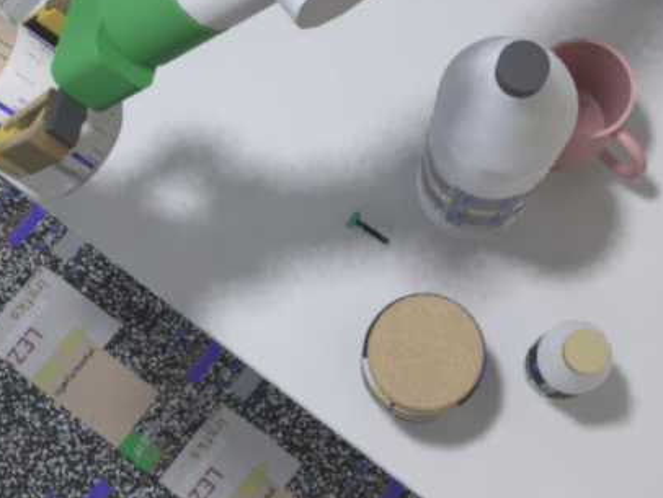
* **depth at the spot at pixel <87, 133>:** 76.6 cm
* **nearest pick (the bottle at <567, 361>, the spot at pixel <100, 79>):** The spot at pixel <100, 79>
* **the spot at pixel <185, 67> distance from the spot at pixel <100, 79>:** 39.1 cm
